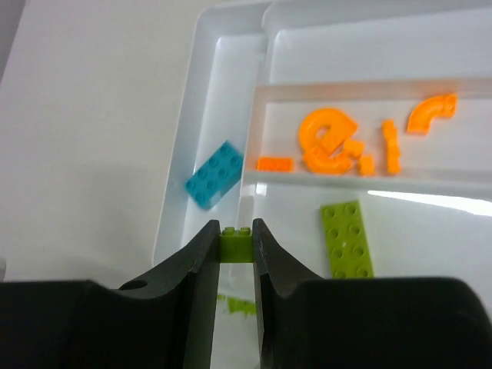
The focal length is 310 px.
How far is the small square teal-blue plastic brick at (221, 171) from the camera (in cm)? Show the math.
Physical size ≈ 6.2 cm
Edges: (194, 199), (239, 153)
Size in pixels = sqrt((239 - 194)^2 + (199 - 153)^2) = 64 px
Depth = focal length * physical size / size in pixels = 310 * 6.2 / 64 = 30.0 cm
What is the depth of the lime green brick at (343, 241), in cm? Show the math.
Physical size ≈ 3.0 cm
Edges: (327, 245), (365, 238)
Size in pixels = sqrt((365 - 327)^2 + (245 - 238)^2) = 39 px
Depth = focal length * physical size / size in pixels = 310 * 3.0 / 39 = 23.8 cm
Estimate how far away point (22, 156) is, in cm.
43.1
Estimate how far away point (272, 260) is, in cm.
9.3
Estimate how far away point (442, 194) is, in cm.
23.6
